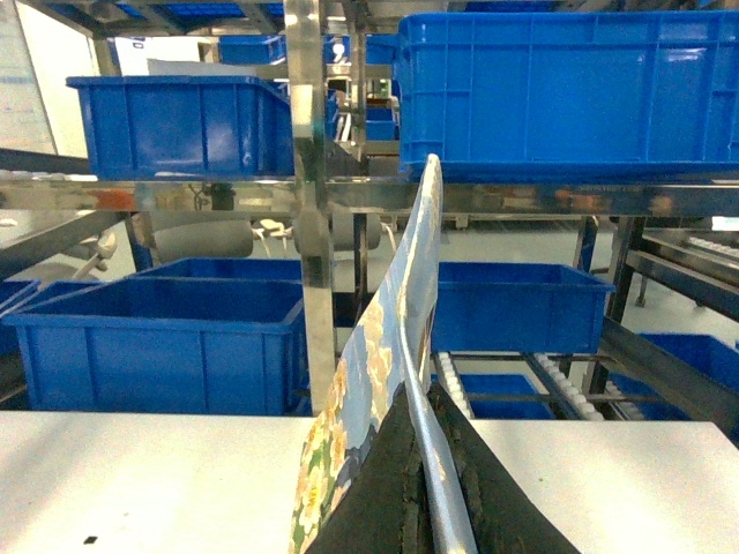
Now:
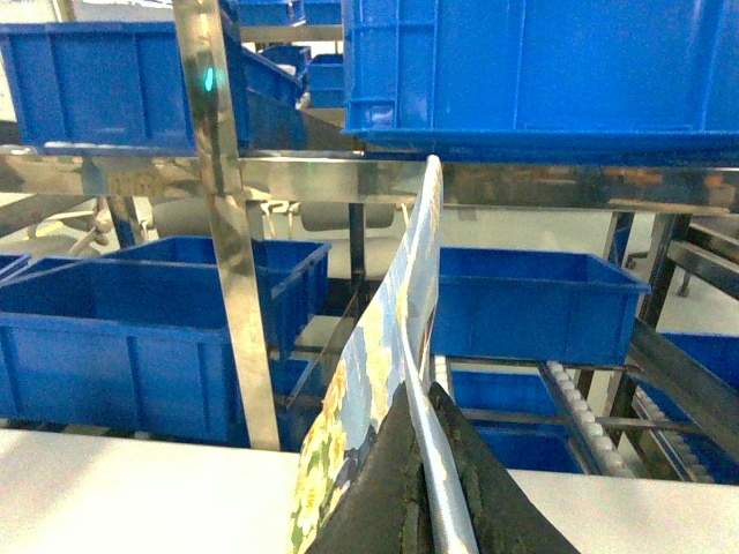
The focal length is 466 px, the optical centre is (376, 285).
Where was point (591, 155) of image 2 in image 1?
[575, 177]
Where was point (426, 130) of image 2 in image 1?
[465, 162]
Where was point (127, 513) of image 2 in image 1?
[223, 465]
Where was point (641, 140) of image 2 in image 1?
[608, 166]
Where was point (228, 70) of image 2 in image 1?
[322, 119]
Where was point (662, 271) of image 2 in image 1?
[622, 277]
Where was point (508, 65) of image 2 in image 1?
[519, 117]
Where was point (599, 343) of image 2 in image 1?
[576, 336]
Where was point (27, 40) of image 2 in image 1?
[104, 90]
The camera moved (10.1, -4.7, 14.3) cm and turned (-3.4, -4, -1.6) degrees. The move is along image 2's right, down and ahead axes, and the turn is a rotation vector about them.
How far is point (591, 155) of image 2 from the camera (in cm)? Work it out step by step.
Same point in image 1: (575, 177)
Lens distortion: small
Without the rotation = (575, 177) rotated by (3.4, 4, 1.6) degrees = (622, 150)
Disparity in x = 622 - 591 = 31 px
Pixels from centre = 622 - 376 = 246 px
Depth = (focal length * move right - pixels from centre * move ahead) / disparity = (466 * 10.1 - 246 * 14.3) / 31 = (4706.6 - 3517.8) / 31 = 1188.8 / 31 = 38.3 cm
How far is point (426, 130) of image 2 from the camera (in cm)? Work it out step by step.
Same point in image 1: (465, 162)
Lens distortion: small
Without the rotation = (465, 162) rotated by (3.4, 4, 1.6) degrees = (505, 133)
Disparity in x = 505 - 426 = 79 px
Pixels from centre = 505 - 376 = 129 px
Depth = (focal length * move right - pixels from centre * move ahead) / disparity = (466 * 10.1 - 129 * 14.3) / 79 = (4706.6 - 1844.7) / 79 = 2861.9 / 79 = 36.2 cm
